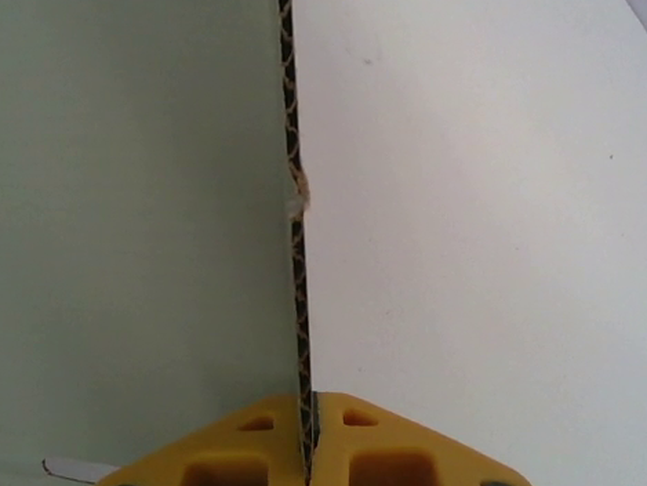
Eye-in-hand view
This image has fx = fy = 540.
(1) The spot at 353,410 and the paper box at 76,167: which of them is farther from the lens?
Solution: The paper box at 76,167.
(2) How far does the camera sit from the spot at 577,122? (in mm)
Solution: Looks like 310 mm.
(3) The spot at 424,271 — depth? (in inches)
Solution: The depth is 9.3 in.
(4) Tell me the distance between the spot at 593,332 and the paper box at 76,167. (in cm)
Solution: I get 25.6 cm.
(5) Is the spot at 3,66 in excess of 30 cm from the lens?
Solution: No.
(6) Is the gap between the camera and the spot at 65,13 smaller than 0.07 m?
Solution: No.
